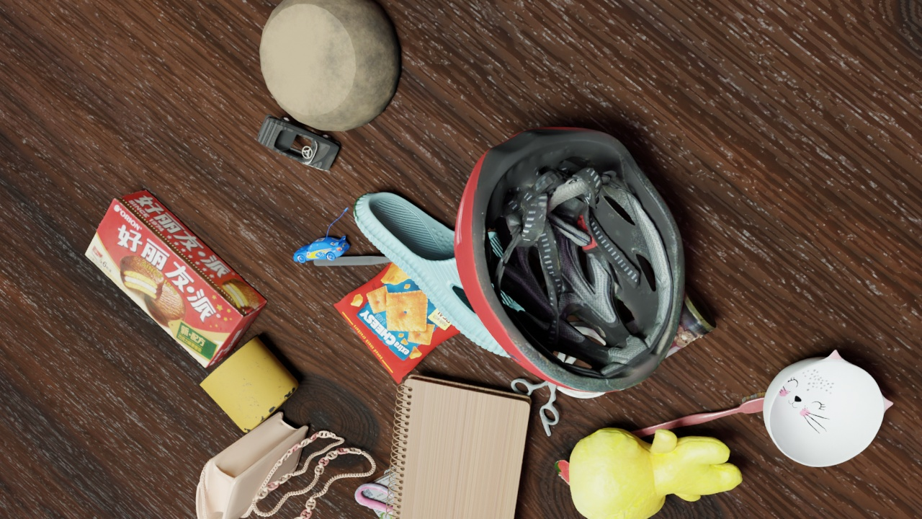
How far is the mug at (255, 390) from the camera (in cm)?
91.2
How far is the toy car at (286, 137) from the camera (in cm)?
78.4
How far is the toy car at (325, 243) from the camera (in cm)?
82.8
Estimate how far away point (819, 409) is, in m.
0.66
